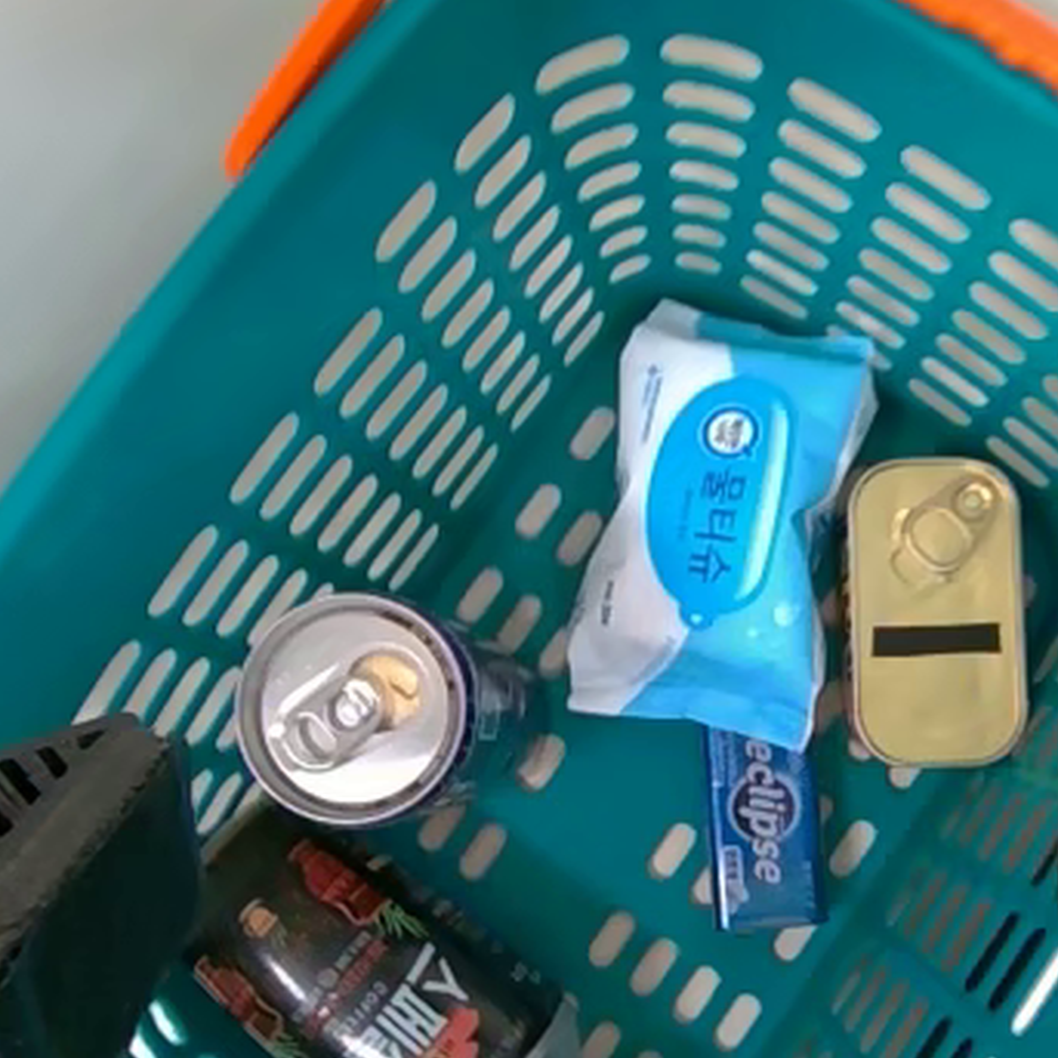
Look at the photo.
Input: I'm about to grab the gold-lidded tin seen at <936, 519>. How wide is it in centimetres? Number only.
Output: 5.7
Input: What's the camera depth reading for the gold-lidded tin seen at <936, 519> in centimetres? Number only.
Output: 39.7
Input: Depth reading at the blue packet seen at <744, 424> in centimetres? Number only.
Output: 39.0
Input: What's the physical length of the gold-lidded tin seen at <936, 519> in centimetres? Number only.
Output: 10.1
